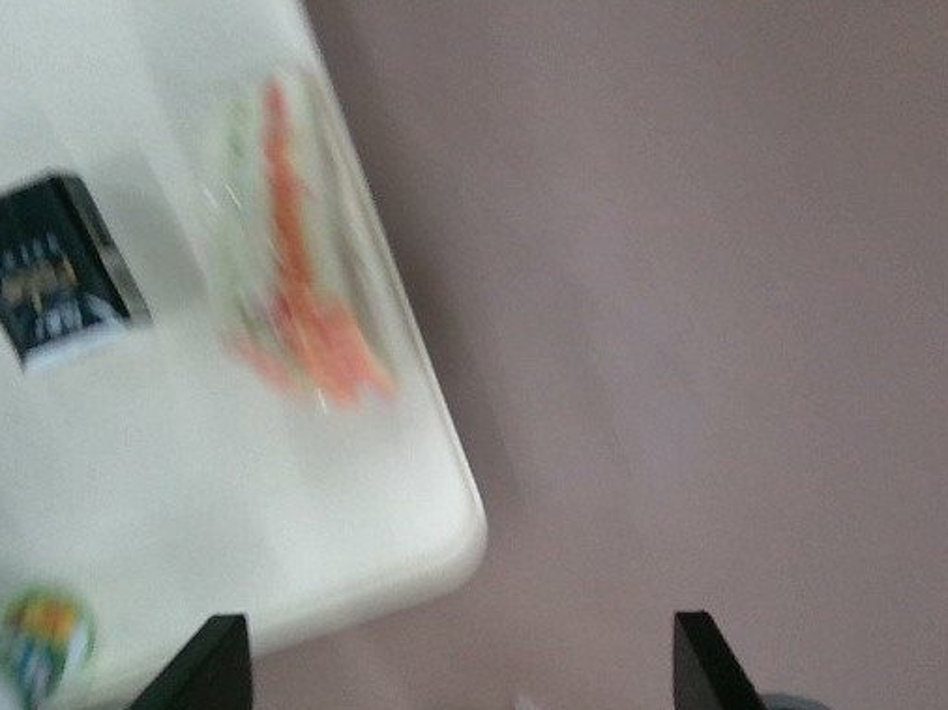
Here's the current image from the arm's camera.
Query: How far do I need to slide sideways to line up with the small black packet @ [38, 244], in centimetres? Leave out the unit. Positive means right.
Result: -19.8
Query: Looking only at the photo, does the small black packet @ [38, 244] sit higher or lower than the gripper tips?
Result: higher
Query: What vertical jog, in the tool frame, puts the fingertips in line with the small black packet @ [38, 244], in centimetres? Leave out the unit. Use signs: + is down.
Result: -8.8
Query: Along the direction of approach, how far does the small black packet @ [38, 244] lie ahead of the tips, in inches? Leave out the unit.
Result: 6.6
